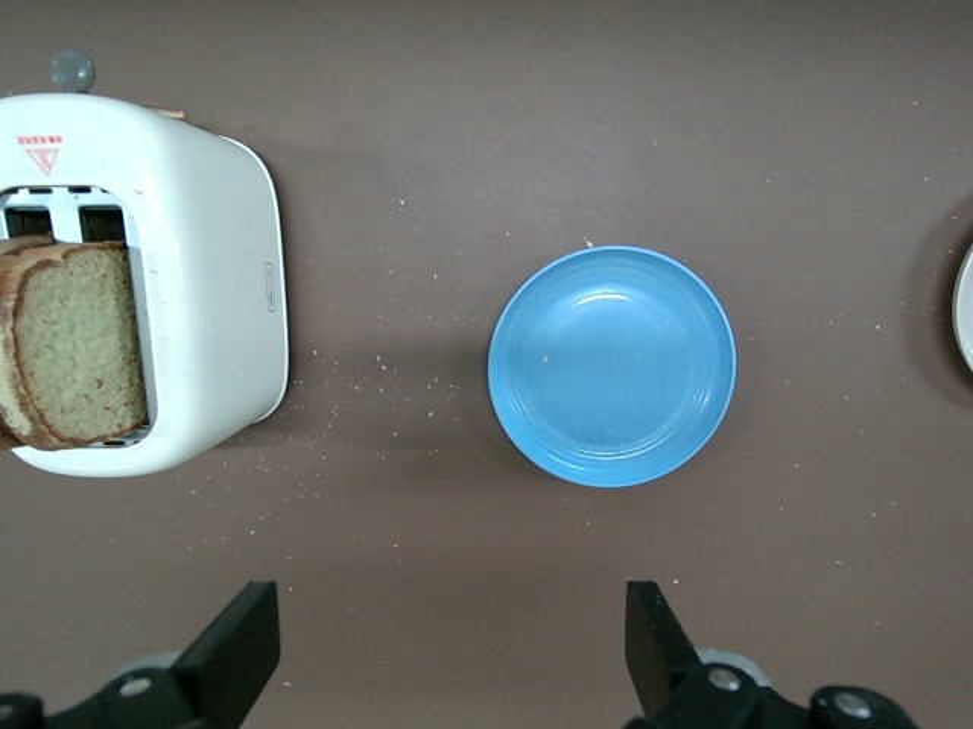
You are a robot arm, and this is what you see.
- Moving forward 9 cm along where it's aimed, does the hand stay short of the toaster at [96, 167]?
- yes
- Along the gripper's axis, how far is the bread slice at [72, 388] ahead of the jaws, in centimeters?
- 14 cm along the approach axis.
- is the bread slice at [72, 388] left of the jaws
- yes
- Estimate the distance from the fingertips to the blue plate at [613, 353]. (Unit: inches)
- Close to 14 in.
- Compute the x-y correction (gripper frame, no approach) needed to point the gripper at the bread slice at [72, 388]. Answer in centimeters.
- Move 21 cm left and 4 cm up.
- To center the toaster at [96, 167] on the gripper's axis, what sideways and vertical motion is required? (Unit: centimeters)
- The gripper should go 21 cm left and 16 cm up.
